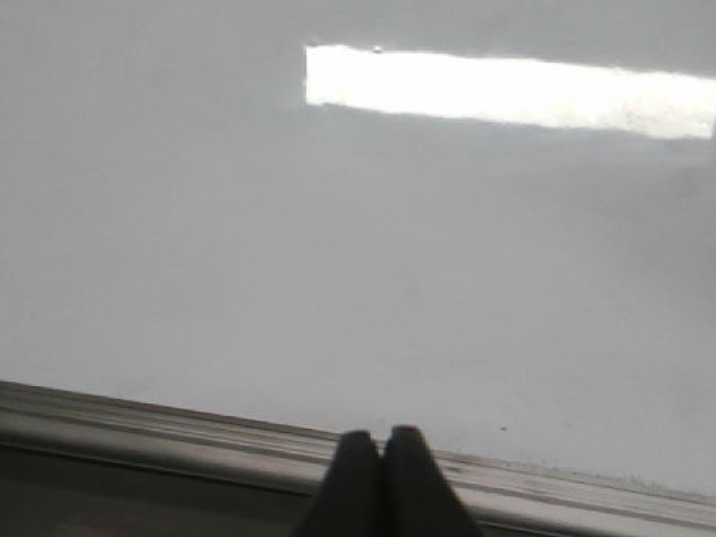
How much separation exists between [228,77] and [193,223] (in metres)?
0.063

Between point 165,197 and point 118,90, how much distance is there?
5.2 cm

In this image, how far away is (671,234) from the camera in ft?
0.935

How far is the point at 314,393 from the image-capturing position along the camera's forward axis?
0.279m

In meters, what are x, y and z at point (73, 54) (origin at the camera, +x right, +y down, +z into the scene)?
(-0.117, -0.088, 0.324)

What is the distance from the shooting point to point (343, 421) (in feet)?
0.903

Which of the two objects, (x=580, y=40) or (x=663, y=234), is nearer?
(x=663, y=234)

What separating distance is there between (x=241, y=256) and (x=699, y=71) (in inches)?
7.63

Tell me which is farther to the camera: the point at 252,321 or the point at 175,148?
the point at 175,148

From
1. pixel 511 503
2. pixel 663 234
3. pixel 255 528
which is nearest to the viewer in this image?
pixel 511 503

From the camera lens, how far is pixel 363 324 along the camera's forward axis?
284 mm

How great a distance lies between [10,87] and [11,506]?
0.176 metres

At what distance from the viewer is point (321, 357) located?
282 mm

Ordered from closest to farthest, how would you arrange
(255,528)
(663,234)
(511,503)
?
1. (511,503)
2. (663,234)
3. (255,528)

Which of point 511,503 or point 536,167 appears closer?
point 511,503

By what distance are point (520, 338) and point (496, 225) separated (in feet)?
0.145

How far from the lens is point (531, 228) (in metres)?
0.290

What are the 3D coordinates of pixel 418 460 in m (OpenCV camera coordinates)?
(0.008, 0.025, 0.100)

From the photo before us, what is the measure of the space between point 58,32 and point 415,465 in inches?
11.48

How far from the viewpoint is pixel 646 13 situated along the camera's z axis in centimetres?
31.1

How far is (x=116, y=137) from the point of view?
31.2cm

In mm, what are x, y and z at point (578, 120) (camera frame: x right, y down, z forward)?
(87, -58, 301)

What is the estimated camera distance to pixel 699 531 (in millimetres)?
254
